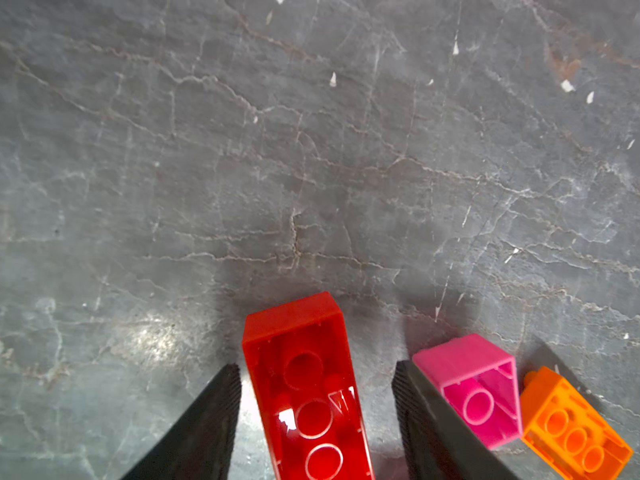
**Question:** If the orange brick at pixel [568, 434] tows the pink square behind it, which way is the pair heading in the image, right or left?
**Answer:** Right

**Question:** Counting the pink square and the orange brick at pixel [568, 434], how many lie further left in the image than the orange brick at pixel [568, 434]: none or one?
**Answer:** One

